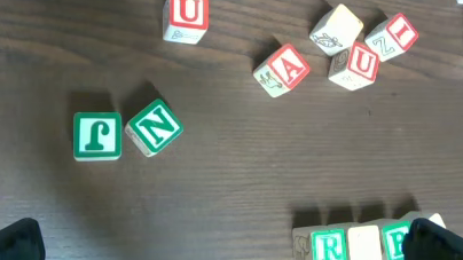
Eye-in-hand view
Does the numbered cube at column 96, row 133 fit in 40 millimeters of space side to side? (Y/N)

Y

The numbered cube at column 96, row 133 or the block at column 336, row 32, which one's closer?

the numbered cube

Before I do anything, I need to know how wide the block at column 336, row 32 is. In mm, please.

41 millimeters

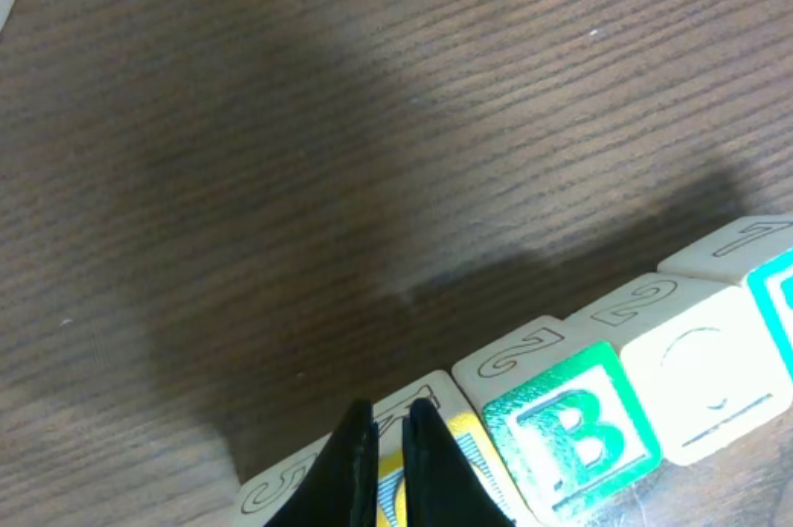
Does the green block fit in 16 millimeters of space side to side? (Y/N)

N

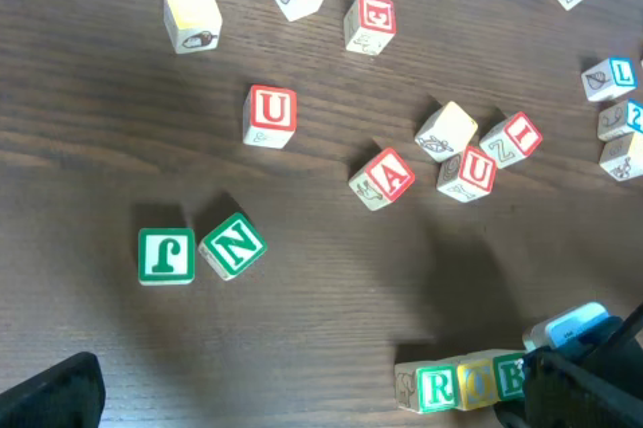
Does the red-lettered cube at column 270, row 112 fit in 10 millimeters of space side to side? (Y/N)

N

